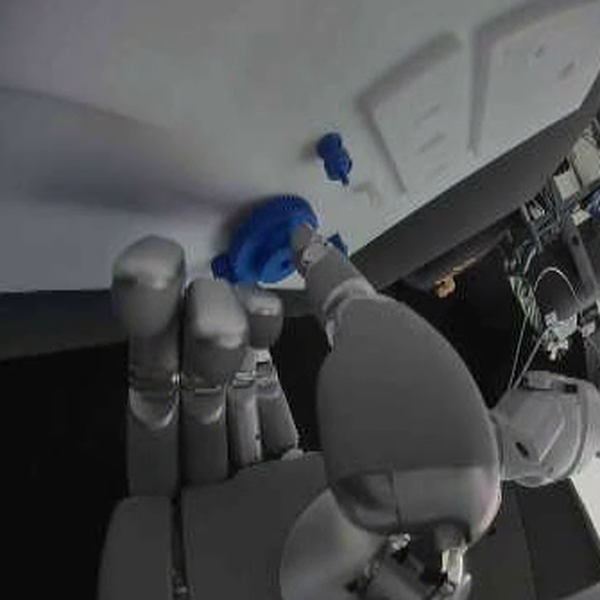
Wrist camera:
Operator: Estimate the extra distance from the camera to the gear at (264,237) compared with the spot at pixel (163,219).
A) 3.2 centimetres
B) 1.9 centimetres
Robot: A
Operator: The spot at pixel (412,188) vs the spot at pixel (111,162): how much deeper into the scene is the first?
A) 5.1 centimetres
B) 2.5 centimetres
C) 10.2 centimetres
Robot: C
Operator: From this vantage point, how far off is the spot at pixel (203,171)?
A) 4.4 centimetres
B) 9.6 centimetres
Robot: B
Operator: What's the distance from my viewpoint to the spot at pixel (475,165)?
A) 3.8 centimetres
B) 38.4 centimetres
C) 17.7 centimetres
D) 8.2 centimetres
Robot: C
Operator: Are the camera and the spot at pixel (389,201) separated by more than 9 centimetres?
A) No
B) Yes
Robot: B
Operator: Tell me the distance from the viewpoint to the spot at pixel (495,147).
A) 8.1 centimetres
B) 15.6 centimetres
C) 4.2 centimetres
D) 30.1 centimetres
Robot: B
